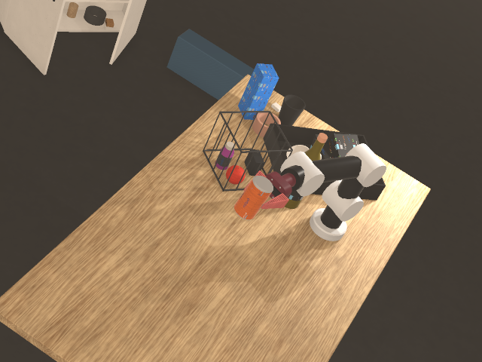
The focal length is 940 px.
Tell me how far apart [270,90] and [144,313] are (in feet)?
3.490

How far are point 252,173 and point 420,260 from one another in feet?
5.775

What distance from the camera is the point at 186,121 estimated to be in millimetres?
4797

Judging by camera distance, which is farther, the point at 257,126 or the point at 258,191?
the point at 257,126

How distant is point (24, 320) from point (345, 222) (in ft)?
3.799

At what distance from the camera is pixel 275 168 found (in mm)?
3233

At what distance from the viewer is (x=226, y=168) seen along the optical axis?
3158mm

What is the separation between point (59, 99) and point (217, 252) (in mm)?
1988

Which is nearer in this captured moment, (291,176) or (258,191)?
(258,191)

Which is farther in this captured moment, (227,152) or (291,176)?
(227,152)

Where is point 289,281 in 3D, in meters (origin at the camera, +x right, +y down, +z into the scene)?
(0.150, 0.310, 2.889)

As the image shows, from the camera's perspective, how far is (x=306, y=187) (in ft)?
9.243

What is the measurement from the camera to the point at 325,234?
3065 millimetres

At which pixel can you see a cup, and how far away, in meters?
[291, 109], 3.380 meters

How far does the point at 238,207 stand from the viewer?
8.694ft

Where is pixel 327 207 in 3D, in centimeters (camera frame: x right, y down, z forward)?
(28.2, 8.7, 305.9)

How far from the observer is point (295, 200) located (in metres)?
3.109

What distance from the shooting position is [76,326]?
98.23 inches
